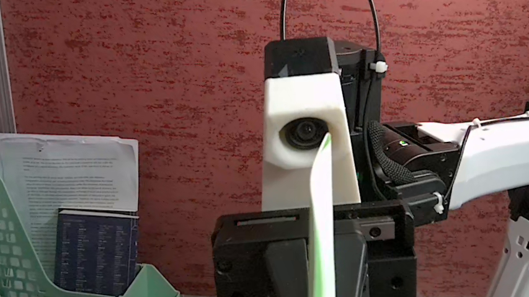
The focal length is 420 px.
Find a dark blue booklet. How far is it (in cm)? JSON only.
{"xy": [97, 234], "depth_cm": 69.9}
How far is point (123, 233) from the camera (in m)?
0.703
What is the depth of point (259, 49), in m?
0.716
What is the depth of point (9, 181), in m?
0.693
